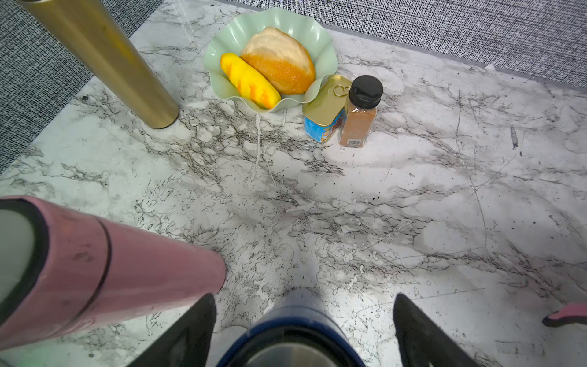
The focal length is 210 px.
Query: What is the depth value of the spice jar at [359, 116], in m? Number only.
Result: 0.279
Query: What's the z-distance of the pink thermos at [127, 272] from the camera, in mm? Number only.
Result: 131
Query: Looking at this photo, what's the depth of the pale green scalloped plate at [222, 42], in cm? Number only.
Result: 37.0
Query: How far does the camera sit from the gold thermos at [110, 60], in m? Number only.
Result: 0.259
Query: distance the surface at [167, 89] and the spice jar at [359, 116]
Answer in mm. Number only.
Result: 370
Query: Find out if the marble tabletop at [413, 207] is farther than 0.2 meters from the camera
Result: yes
